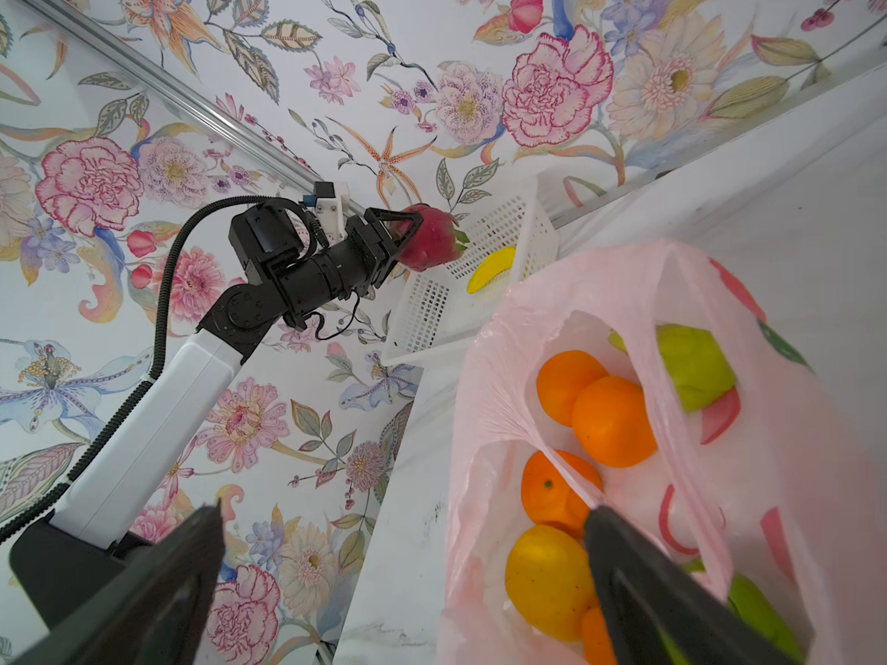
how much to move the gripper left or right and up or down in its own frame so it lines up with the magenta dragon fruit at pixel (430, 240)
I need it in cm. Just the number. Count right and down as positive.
[+3.6, +4.9]

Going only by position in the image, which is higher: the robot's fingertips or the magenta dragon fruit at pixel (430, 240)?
the magenta dragon fruit at pixel (430, 240)

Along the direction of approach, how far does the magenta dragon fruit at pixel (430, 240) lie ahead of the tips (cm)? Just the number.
43.7

